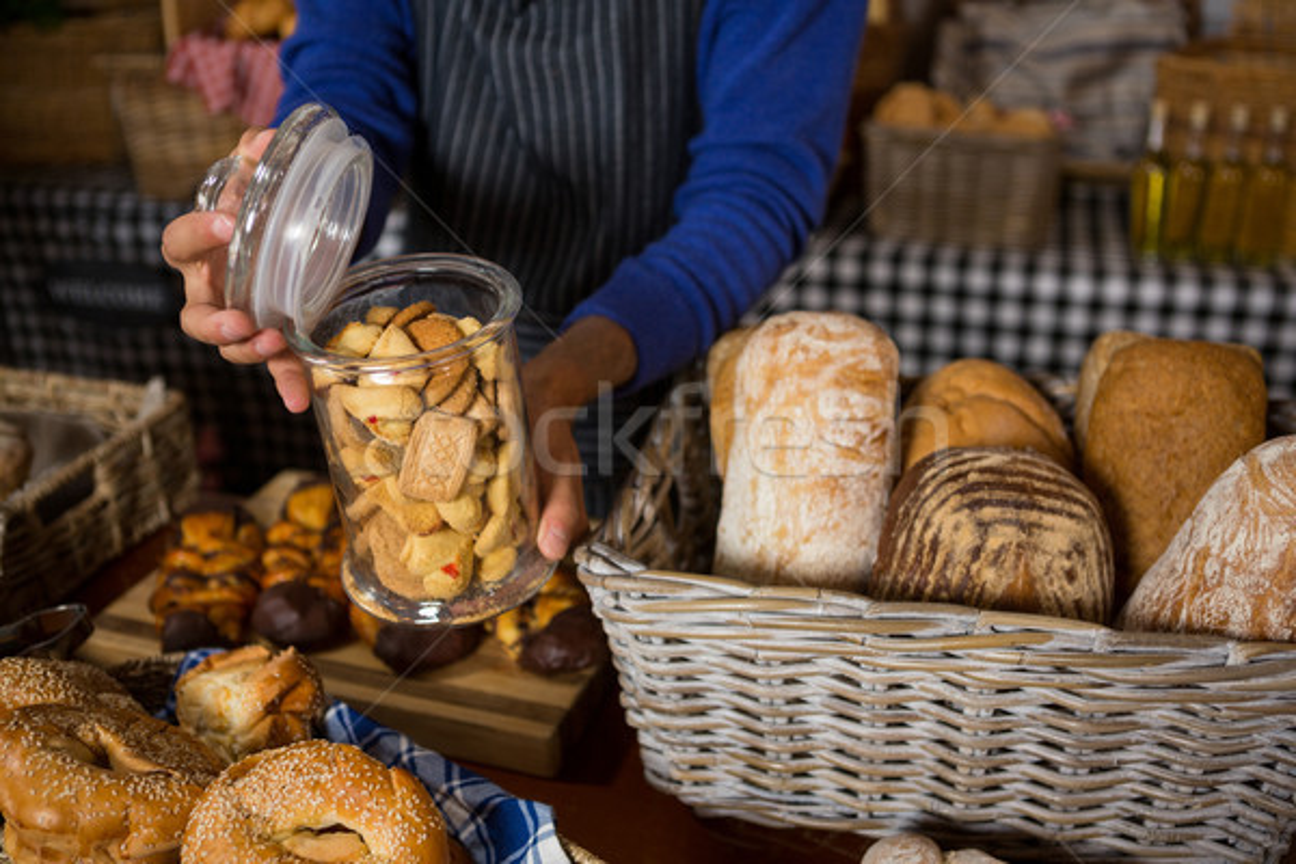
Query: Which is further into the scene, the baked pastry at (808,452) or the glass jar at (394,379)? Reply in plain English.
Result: In terms of distance to the camera, between the baked pastry at (808,452) and the glass jar at (394,379) the larger belongs to the baked pastry.
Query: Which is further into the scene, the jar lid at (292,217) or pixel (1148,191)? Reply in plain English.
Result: In terms of distance to the camera, between the jar lid at (292,217) and pixel (1148,191) the larger belongs to pixel (1148,191).
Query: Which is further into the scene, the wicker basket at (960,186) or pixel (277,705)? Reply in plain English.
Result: In terms of distance to the camera, between the wicker basket at (960,186) and pixel (277,705) the larger belongs to the wicker basket at (960,186).
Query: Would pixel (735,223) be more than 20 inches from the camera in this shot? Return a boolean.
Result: True
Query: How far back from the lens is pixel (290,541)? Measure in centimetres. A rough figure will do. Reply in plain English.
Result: Pixel (290,541) has a depth from the camera of 114 centimetres.
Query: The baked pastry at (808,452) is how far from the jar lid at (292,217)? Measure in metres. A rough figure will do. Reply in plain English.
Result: The distance of the jar lid at (292,217) from the baked pastry at (808,452) is about 0.37 metres.
